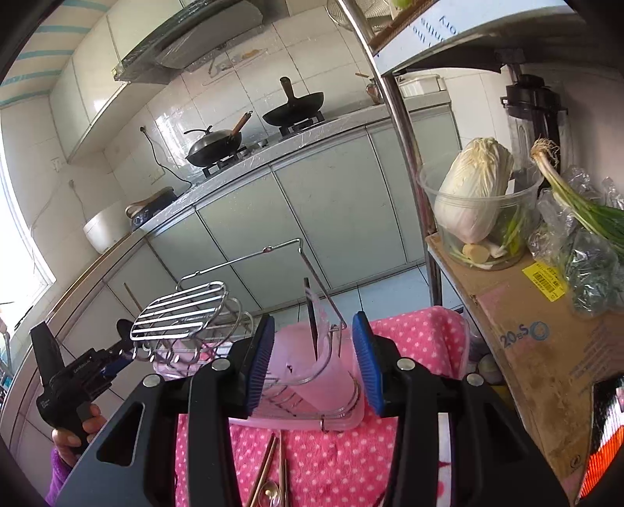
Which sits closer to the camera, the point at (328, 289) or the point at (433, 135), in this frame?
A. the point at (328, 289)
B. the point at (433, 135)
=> B
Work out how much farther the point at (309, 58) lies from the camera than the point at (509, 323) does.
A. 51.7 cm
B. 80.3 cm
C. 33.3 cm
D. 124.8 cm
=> B
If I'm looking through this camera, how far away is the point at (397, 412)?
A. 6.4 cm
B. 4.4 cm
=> A
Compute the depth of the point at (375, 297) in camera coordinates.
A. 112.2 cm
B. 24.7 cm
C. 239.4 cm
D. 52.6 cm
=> A
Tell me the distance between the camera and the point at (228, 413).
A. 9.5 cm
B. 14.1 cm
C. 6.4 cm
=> C
